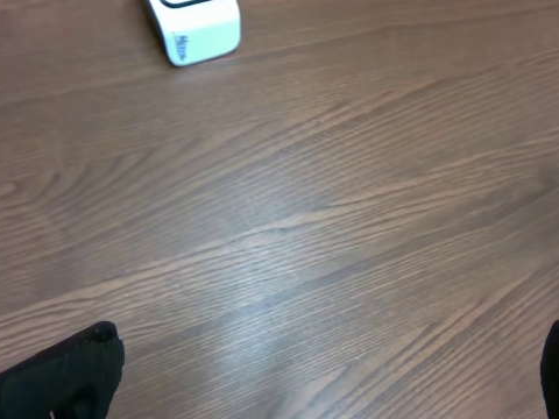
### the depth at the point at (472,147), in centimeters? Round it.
49 cm.

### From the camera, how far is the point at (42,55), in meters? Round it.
0.43 m.

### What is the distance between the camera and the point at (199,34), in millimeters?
421 mm.

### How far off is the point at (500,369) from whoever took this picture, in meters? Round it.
0.40 m.

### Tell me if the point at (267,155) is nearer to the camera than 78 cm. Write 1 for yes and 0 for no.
1

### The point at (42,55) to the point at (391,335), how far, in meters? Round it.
0.49 m.

